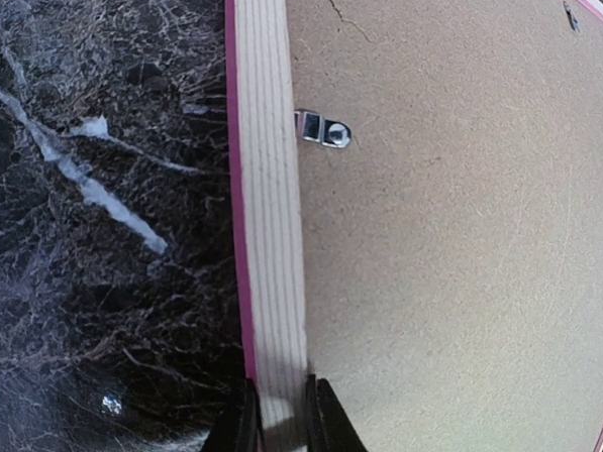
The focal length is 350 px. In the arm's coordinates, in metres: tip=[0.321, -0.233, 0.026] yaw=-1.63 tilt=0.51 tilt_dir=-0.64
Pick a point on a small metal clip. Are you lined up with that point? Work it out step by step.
Small metal clip: at (315, 128)
Where the gripper would land: (274, 382)
Offset right in the picture ≈ 0.013 m
Offset up in the picture ≈ 0.078 m
Picture right, in the arm's axes = (cos(yaw), sin(yaw)) = (cos(-1.63), sin(-1.63)) = (-0.059, -0.998)
Picture up, in the arm's axes = (-sin(yaw), cos(yaw)) = (0.998, -0.059)
Move = offset right × picture right + offset up × picture up = 0.013 × (-0.059, -0.998) + 0.078 × (0.998, -0.059) = (0.077, -0.018) m
New position = tip + move = (0.321, -0.233) + (0.077, -0.018) = (0.398, -0.251) m
Length of the move = √(0.077² + (-0.018)²) = 0.079 m
Lined up (within 0.02 m)? 0.079 ≥ 0.02, so no
